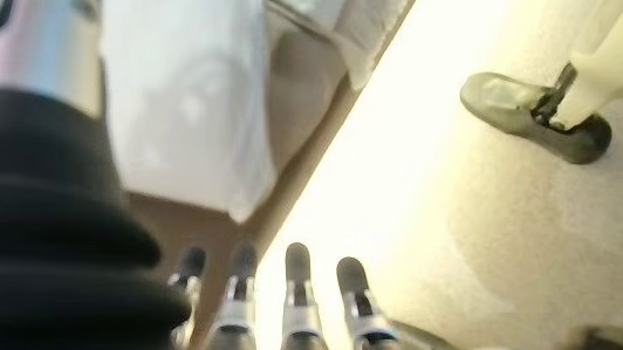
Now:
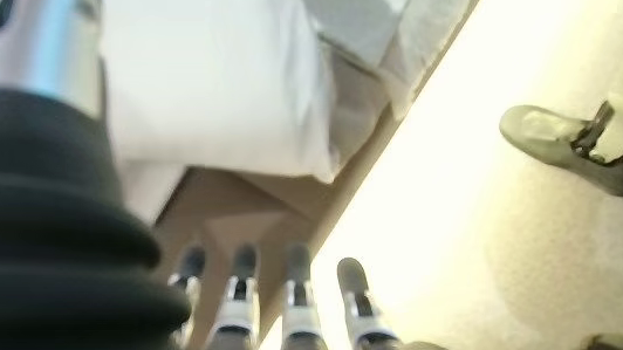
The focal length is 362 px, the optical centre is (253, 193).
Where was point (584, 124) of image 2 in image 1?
[545, 91]
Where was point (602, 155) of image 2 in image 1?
[562, 122]
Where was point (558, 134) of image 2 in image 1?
[518, 101]
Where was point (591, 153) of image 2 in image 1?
[552, 121]
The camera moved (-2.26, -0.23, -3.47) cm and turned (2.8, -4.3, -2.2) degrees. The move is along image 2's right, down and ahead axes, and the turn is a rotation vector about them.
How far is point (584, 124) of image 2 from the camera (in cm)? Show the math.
Match in image 1: (545, 91)
Lens distortion: too large to triangulate
Estimated depth ≈ 49.5 cm
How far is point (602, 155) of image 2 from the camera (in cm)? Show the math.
Match in image 1: (562, 122)
Lens distortion: too large to triangulate
Estimated depth ≈ 46.4 cm
